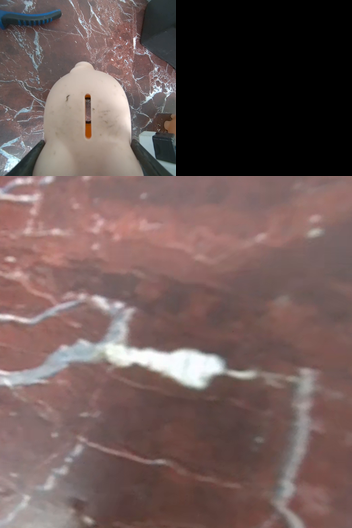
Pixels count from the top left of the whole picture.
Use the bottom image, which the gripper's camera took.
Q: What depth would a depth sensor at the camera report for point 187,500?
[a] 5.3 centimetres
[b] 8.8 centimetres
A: [b] 8.8 centimetres
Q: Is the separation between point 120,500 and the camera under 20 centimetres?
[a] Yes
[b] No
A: [a] Yes
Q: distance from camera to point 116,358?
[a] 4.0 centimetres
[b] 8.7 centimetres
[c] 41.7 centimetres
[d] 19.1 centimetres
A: [b] 8.7 centimetres
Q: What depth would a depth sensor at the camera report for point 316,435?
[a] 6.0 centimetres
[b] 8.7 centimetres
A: [b] 8.7 centimetres
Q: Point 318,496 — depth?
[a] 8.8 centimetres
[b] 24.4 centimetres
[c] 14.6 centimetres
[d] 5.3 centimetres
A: [a] 8.8 centimetres
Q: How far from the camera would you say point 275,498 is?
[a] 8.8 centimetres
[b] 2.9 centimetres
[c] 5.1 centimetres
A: [a] 8.8 centimetres
